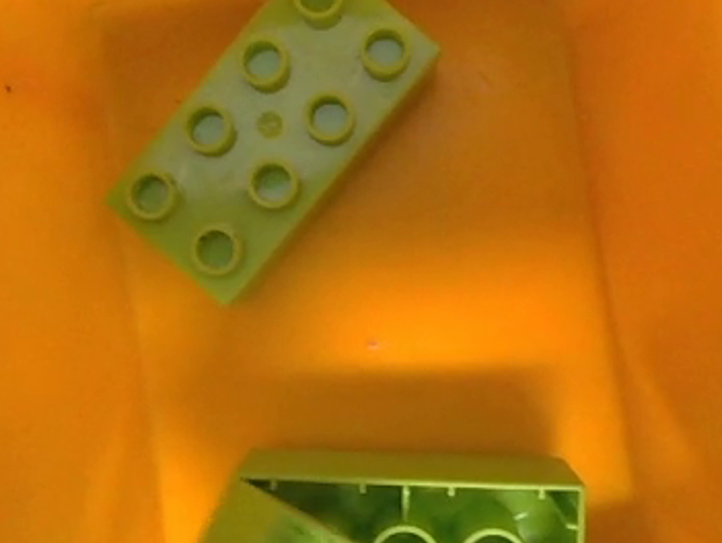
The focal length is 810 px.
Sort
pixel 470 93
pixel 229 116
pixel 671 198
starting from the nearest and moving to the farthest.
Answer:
pixel 671 198, pixel 229 116, pixel 470 93

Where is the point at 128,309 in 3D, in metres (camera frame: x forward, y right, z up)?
(0.169, -0.049, -0.008)

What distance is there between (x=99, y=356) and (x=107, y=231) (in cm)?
2.7

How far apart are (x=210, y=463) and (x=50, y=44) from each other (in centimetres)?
9.0

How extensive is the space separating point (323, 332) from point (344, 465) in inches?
1.14

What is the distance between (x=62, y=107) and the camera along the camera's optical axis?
14.7 centimetres

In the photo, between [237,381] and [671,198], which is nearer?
[671,198]

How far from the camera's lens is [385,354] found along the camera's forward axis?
0.558 feet

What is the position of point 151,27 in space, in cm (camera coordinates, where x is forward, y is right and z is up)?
(17.0, -4.5, 5.2)

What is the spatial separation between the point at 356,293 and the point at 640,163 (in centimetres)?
6.3

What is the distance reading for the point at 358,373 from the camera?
0.559ft

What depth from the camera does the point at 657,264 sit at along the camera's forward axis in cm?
13.4

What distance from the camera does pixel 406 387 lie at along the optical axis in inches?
6.69

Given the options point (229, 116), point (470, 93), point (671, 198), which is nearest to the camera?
point (671, 198)

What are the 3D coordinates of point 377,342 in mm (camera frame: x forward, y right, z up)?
(170, 3, -15)

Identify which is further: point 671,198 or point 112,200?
point 112,200

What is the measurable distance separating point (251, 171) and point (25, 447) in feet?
0.20

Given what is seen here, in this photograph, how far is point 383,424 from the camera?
170 mm

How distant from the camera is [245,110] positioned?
0.15 meters

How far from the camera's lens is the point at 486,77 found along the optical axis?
0.17 metres

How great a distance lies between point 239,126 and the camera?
0.15 m

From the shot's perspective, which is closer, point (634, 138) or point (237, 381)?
point (634, 138)
